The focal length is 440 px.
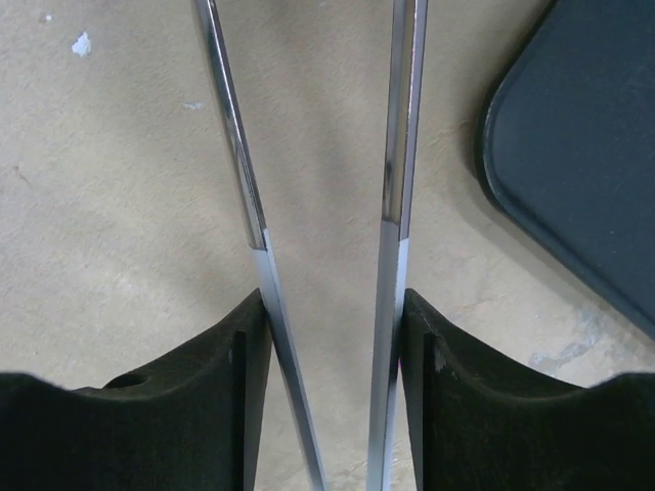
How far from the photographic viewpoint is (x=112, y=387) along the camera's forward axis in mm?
74

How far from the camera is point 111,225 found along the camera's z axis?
161mm

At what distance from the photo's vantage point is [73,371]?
0.565 feet

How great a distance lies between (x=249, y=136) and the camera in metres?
0.165

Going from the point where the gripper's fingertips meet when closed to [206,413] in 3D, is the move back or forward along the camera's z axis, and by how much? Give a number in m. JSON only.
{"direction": "back", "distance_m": 0.075}

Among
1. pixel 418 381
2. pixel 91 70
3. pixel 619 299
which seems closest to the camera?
pixel 418 381

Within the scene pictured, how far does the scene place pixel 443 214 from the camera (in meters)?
0.200

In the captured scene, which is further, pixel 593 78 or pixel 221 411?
pixel 593 78

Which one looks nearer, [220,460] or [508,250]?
[220,460]

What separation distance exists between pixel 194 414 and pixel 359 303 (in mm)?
137

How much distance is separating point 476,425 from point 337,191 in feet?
0.420

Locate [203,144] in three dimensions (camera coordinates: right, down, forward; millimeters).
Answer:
(-45, -36, 162)

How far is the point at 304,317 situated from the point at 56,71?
127 millimetres

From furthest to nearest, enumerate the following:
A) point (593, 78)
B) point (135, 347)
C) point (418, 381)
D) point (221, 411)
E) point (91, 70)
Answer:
point (593, 78) > point (135, 347) > point (91, 70) > point (418, 381) > point (221, 411)

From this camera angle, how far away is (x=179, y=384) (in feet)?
0.233

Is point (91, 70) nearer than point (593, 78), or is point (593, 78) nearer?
point (91, 70)

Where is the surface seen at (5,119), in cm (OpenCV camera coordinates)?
(-10.2, -4.0, 14.2)

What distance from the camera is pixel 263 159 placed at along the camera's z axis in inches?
6.67

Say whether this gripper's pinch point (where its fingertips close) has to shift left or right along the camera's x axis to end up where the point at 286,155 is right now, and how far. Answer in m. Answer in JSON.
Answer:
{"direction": "left", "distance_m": 0.019}

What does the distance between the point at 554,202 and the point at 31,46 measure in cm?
22.1

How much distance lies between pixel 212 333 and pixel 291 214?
8.4cm

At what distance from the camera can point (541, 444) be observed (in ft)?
0.165

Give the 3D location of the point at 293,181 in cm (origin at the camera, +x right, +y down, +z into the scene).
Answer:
(-1.3, -2.5, 17.5)

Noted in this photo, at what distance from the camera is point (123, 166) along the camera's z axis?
15.6cm

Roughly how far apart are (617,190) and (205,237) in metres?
0.207

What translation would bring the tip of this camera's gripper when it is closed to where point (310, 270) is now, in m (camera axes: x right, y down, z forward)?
(-0.010, -0.007, 0.039)

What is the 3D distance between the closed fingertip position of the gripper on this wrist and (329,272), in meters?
0.043
